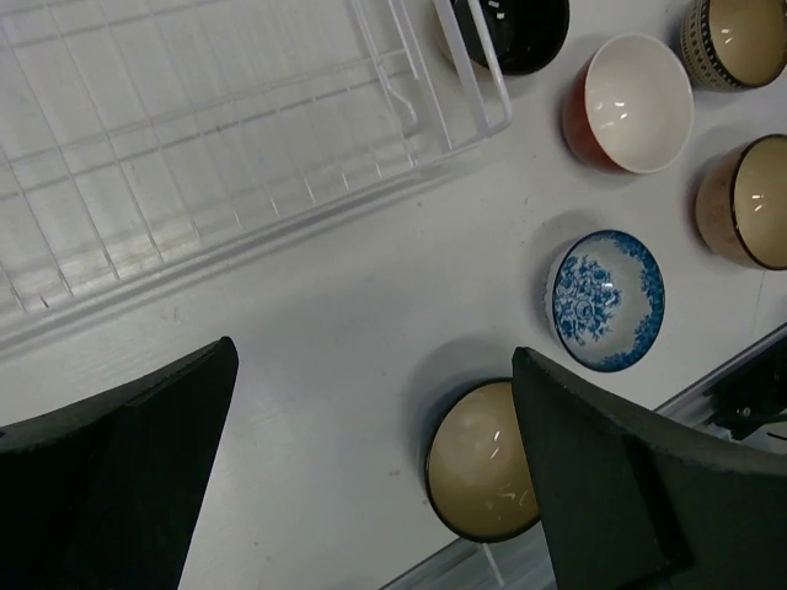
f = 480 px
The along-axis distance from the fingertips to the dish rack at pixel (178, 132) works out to 22 cm.
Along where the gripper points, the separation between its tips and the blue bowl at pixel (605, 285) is 21 cm.
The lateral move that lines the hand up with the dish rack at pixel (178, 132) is 15 cm to the left.
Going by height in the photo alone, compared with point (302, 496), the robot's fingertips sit higher.
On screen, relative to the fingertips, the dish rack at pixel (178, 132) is higher.
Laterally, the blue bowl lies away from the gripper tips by 20 cm to the right.
